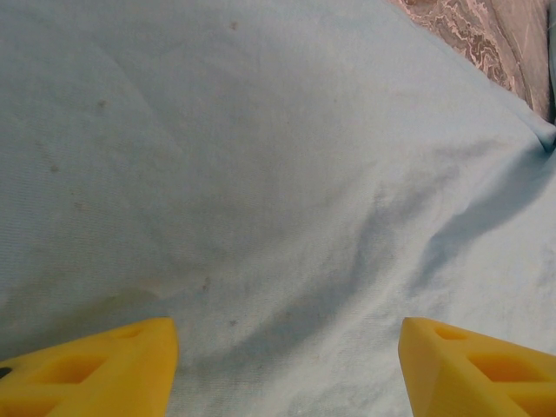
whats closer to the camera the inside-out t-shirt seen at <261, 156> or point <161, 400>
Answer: Point <161, 400>
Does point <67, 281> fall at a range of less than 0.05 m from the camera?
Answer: No
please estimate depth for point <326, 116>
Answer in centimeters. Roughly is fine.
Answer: About 13 cm
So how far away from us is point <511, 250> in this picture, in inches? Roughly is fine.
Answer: About 8 in
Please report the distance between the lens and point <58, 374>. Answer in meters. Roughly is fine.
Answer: About 0.07 m
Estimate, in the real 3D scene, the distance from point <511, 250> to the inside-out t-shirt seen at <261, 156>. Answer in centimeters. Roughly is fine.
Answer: About 19 cm
